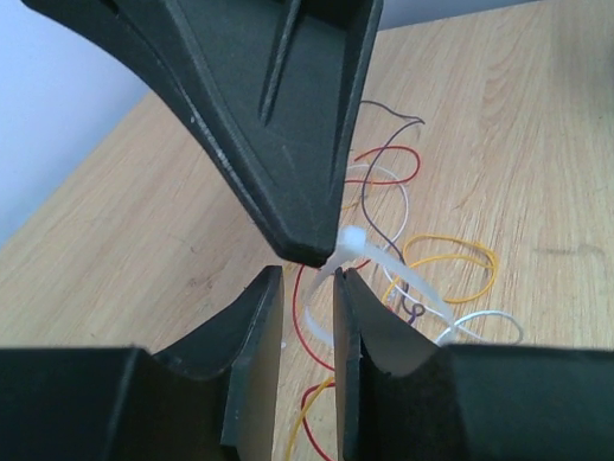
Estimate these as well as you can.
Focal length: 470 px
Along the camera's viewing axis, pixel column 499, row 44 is 52.3cm out.
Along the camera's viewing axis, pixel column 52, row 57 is 71.0cm out.
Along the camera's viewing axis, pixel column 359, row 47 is 13.3cm out.
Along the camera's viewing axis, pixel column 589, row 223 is 32.4cm out.
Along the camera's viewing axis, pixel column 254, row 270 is 40.8cm out.
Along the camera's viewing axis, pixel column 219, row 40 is 12.2cm out.
